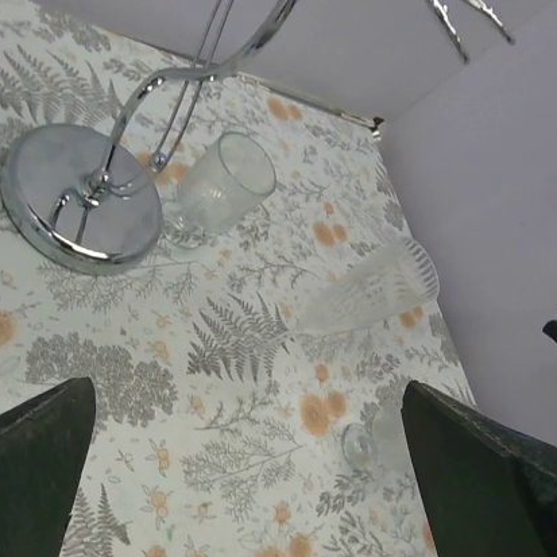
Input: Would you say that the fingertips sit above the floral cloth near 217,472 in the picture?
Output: yes
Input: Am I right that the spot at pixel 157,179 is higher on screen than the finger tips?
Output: yes
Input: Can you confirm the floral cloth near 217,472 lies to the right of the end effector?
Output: no
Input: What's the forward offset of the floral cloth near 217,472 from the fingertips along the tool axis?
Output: 11.9 cm
